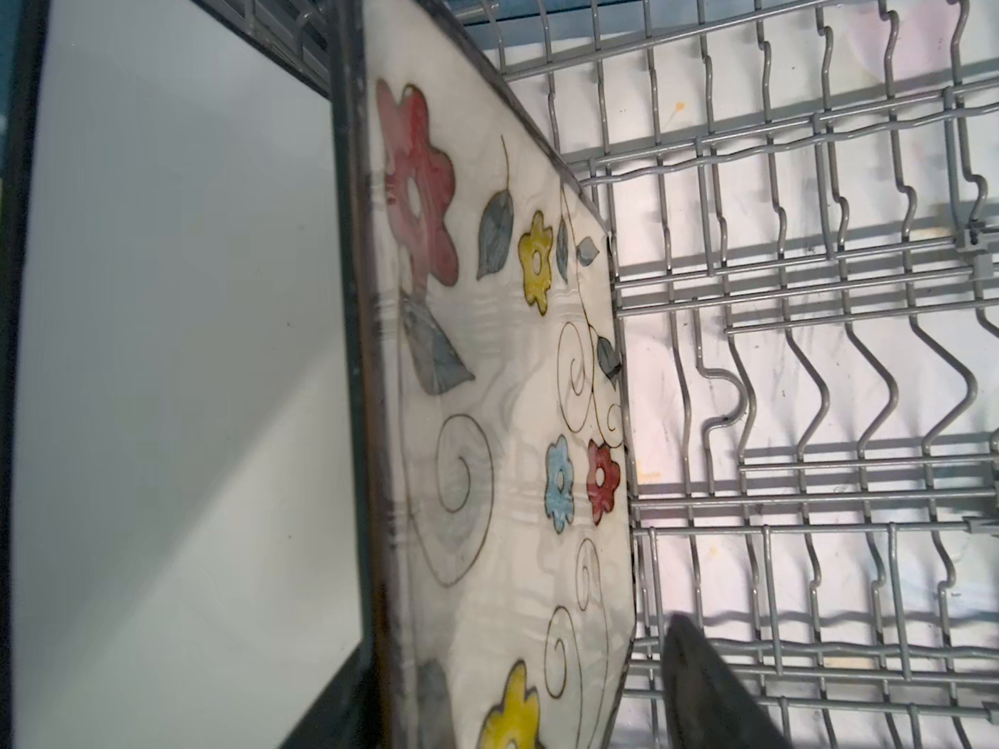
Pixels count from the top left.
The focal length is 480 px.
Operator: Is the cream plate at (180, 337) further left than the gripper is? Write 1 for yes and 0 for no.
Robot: 1
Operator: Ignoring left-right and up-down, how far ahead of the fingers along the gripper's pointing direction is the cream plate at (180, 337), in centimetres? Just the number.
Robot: 5.1
